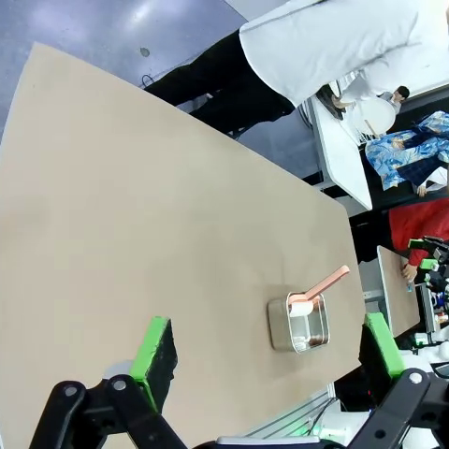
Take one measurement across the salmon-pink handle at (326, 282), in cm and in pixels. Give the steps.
True size ≈ 11.0 cm
Opposite edges: (305, 298), (348, 267)
Size in the image = √((348 − 305)² + (298 − 267)²) = 53 px
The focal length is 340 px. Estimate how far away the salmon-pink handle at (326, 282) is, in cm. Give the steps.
Depth = focal length × true size / size in the image = 340 × 11.0 / 53 = 70.6 cm
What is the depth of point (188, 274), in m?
0.526
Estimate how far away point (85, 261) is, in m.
0.380
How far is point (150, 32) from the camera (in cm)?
181.6
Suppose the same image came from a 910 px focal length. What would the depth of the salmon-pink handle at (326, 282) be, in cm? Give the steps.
Depth = focal length × true size / size in the image = 910 × 11.0 / 53 = 188.9 cm
